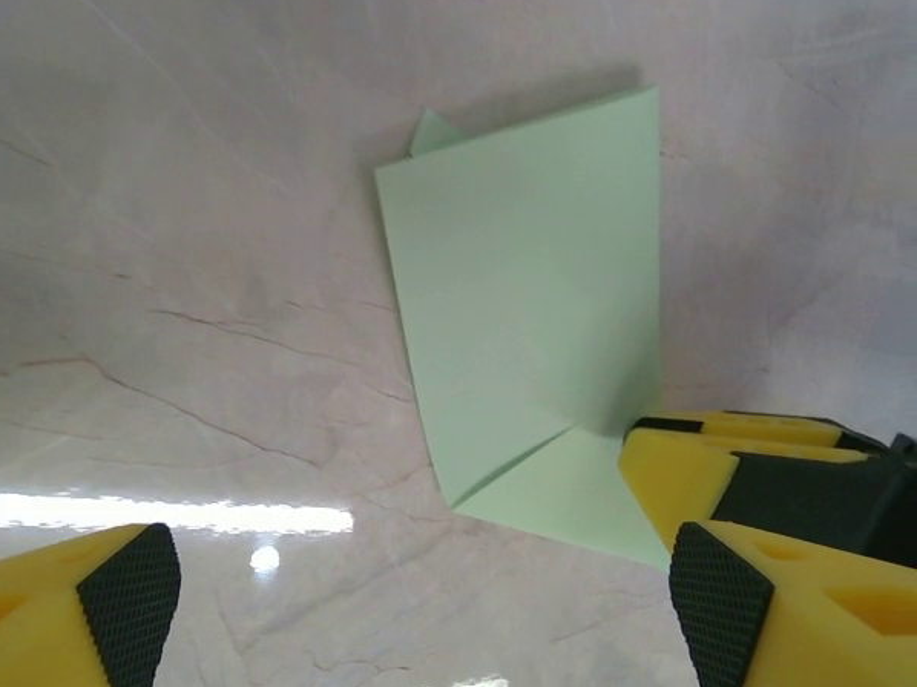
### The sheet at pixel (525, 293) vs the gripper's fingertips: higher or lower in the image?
Higher.

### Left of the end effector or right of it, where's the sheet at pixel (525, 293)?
right

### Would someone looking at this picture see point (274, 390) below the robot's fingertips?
No.

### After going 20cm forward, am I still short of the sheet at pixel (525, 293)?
No.

